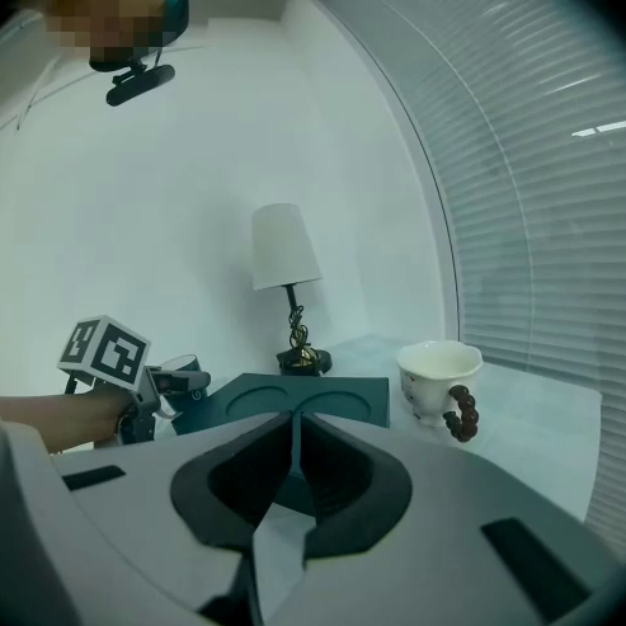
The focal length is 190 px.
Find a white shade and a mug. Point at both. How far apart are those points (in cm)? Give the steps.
White shade: at (282, 246), depth ≈ 36.3 cm
Mug: at (438, 386), depth ≈ 16.4 cm
Difference in the image plane ≈ 27.5 cm
Depth difference = 36.3 - 16.4 = 19.9 cm
Distance = √(difference in the image plane² + depth difference²) = √(27.5² + 19.9²) = 33.9 cm
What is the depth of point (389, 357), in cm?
42.6
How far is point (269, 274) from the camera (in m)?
0.373
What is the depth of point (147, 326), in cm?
41.6
